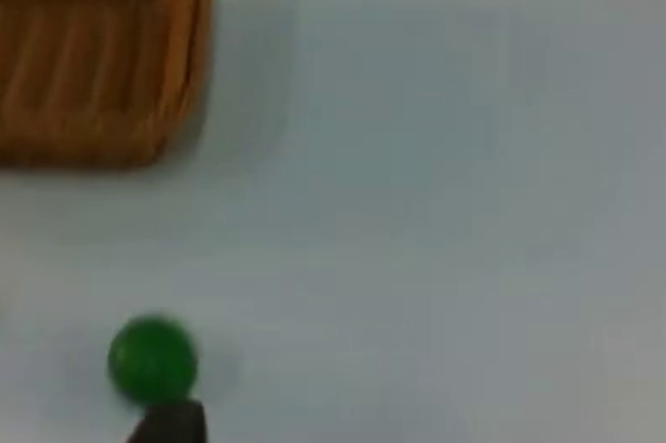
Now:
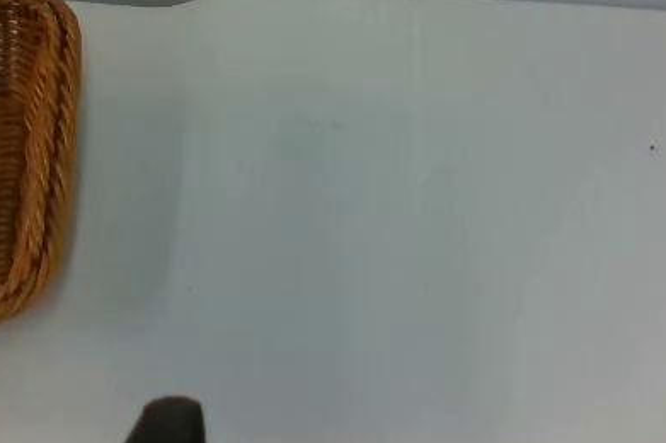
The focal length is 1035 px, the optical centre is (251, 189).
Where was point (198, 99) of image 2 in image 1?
[312, 6]
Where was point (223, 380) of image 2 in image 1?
[332, 210]
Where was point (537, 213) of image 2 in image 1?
[609, 89]
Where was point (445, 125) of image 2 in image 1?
[528, 23]
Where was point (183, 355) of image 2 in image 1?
[298, 191]
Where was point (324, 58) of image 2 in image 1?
out of view
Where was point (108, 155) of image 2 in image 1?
[236, 48]
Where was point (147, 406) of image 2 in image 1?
[268, 224]
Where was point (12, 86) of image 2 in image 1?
out of view
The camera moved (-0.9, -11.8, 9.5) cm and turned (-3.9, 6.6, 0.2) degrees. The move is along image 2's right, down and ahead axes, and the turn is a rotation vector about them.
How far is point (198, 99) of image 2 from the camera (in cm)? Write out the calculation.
Match in image 1: (312, 6)
Lens distortion: small
Without the rotation = (312, 6) rotated by (3.9, -6.6, -0.2) degrees = (192, -68)
Parallax in y = -68 - 99 = -167 px
Pixels from centre = -68 - 189 = -257 px
Depth = (focal length · move down - pixels from centre · move ahead) / parallax = (1035 · (-11.8) - (-257) · 9.5) / (-167) = (-12213 - (-2441.5)) / (-167) = -9771.5 / (-167) = 58.5 cm
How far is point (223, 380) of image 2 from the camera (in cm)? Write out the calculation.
Match in image 1: (332, 210)
Lens distortion: small
Without the rotation = (332, 210) rotated by (3.9, -6.6, -0.2) degrees = (213, 139)
Parallax in y = 139 - 380 = -241 px
Pixels from centre = 139 - 189 = -50 px
Depth = (focal length · move down - pixels from centre · move ahead) / parallax = (1035 · (-11.8) - (-50) · 9.5) / (-241) = (-12213 - (-475)) / (-241) = -11738 / (-241) = 48.7 cm
